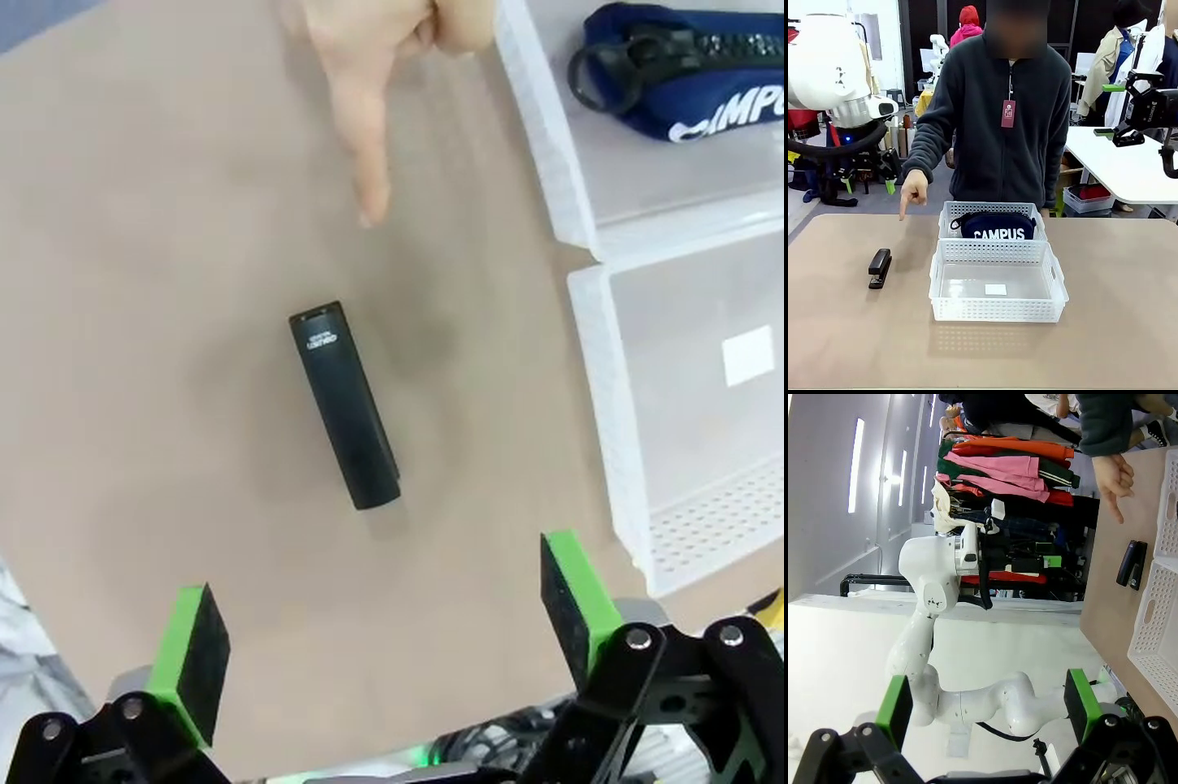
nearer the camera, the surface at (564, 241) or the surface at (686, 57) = surface at (686, 57)
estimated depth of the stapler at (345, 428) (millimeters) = 318
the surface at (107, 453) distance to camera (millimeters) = 353
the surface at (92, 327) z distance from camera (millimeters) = 334
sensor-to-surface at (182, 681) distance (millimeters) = 105
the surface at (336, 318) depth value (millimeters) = 318
